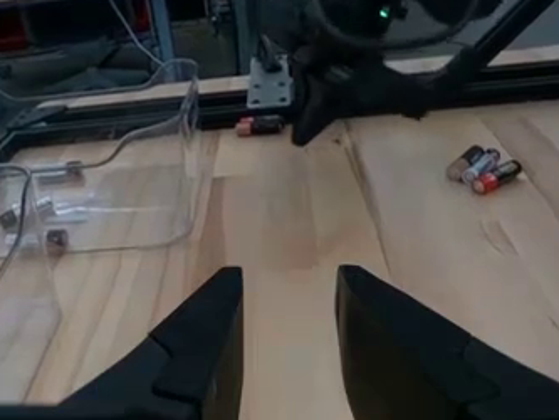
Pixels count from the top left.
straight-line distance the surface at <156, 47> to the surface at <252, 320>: 282.1 cm.
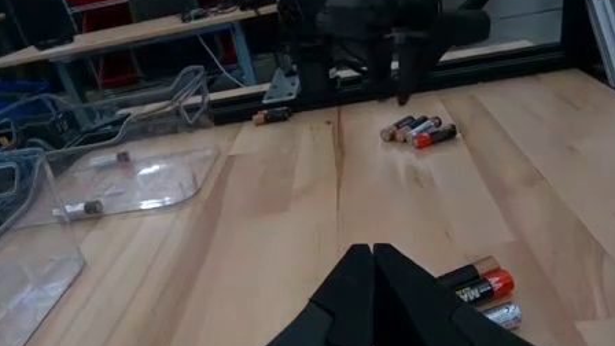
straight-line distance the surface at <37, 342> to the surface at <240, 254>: 15.7 cm.
